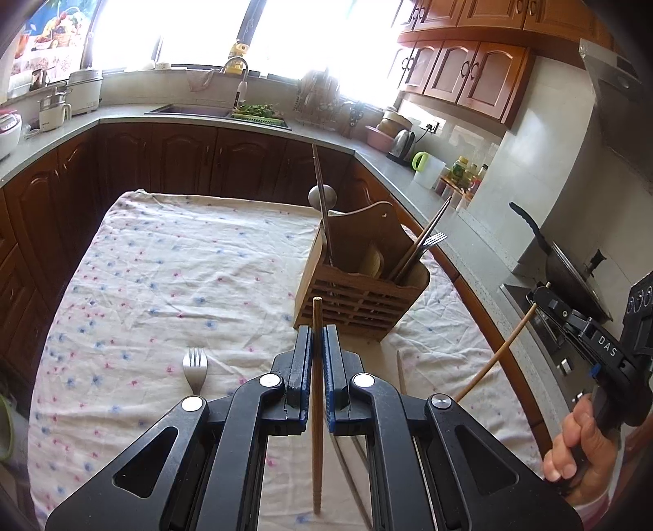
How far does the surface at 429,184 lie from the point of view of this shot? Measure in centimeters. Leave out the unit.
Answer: 111.0
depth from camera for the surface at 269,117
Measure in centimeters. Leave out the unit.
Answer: 119.1
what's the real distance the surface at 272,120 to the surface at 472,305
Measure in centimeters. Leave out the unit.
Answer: 124.6
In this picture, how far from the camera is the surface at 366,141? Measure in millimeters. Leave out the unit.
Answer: 1601
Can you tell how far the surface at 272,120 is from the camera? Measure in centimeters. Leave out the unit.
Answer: 116.6
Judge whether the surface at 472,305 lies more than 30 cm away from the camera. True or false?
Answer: True
